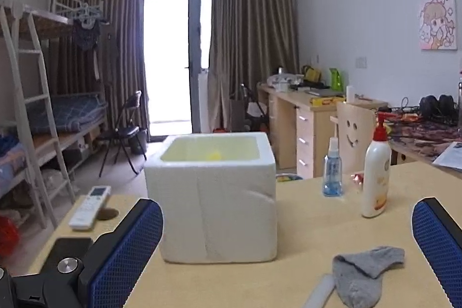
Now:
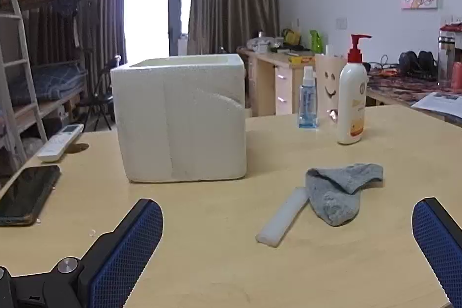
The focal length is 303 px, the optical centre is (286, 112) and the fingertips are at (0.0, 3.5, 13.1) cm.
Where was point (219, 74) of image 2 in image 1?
[251, 173]
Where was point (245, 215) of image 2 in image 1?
[278, 302]
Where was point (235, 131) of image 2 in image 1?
[266, 222]
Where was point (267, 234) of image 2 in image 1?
out of view
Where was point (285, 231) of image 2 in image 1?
out of view
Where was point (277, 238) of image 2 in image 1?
out of view
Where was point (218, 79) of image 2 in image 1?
[250, 177]
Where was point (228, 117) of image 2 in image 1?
[259, 210]
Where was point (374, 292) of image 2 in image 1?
out of view
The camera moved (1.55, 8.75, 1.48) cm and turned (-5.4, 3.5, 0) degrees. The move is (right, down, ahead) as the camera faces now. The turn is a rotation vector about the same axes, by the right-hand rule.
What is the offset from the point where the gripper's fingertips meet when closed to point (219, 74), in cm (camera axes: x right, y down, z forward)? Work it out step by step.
In image 1: (251, 173)
Lens distortion: small
With the camera's turn undone = (251, 173) rotated by (5.4, -3.5, 0) degrees = (233, 144)
Shift in y = 144 − 74 = 70 px
Pixels from centre = 144 − 112 = 32 px
Depth = (focal length × move down − pixels from centre × move ahead) ÷ shift = (303 × 8.75 − 32 × 1.48) ÷ 70 = (2651.25 − 47.36) ÷ 70 = 2603.89 ÷ 70 = 37.2 cm
Right of the camera ≈ -8.4 cm
Down from the camera ≈ -4.7 cm
Offset = (right, down, depth) − fingertips = (-8.4, -4.7, 37.2) − (0.0, 3.5, 13.1) = (-8.4, -8.2, 24.1) cm
Would the fingertips close on that exact spot? no
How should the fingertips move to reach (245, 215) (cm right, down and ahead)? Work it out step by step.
In image 1: (278, 302)
Lens distortion: too large to triangulate
Depth by eye ≈ 32.9 cm
Right of the camera ≈ -4.7 cm
Down from the camera ≈ 11.7 cm
Offset = (right, down, depth) − fingertips = (-4.7, 11.7, 32.9) − (0.0, 3.5, 13.1) = (-4.7, 8.2, 19.8) cm
Would the fingertips close on that exact spot? no
